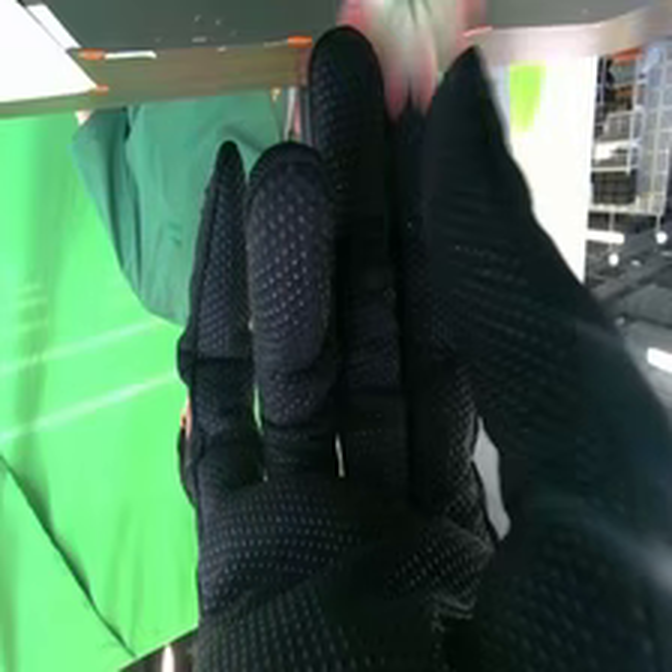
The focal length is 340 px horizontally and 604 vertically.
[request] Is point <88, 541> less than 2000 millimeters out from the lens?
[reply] yes
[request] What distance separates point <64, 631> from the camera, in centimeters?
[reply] 102.2 centimeters
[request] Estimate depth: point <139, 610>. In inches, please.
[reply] 44.8 inches
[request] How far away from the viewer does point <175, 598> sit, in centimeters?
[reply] 119.8 centimeters
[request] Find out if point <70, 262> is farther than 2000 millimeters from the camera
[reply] no
